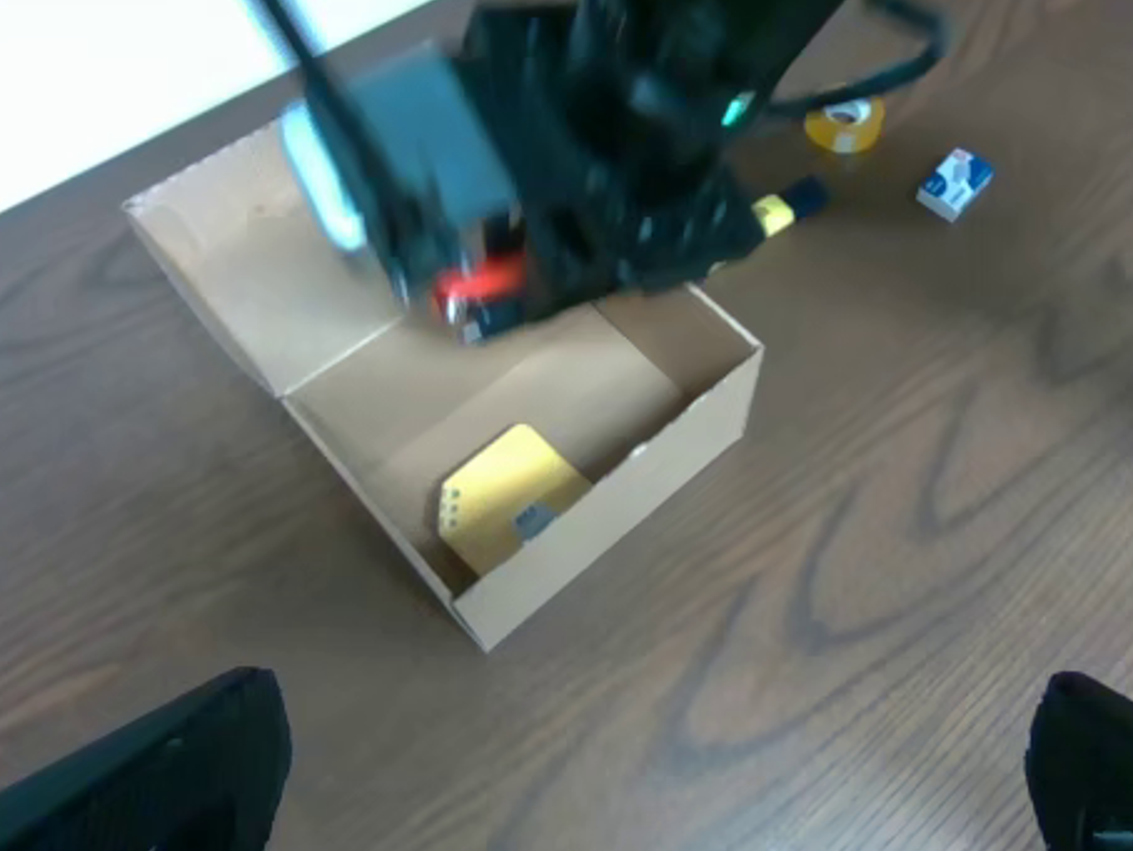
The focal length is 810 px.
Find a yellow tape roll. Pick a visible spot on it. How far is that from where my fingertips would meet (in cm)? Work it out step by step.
Where the fingertips would meet: at (644, 715), depth ≈ 9.5 cm
Yellow tape roll: at (842, 138), depth ≈ 58.5 cm
Ahead = object depth - fingertip depth = 58.5 - 9.5 = 49.0 cm
Right of the fingertips ≈ 13.8 cm
Down from the fingertips ≈ -24.3 cm
Total distance = √(ahead² + right² + down²) = √(49.0² + 13.8² + (-24.3)²) = 56.4 cm
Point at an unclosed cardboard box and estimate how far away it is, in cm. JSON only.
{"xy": [627, 378], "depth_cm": 50.3}
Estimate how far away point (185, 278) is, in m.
0.430
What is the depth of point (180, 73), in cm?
58.0
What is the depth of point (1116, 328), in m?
0.527
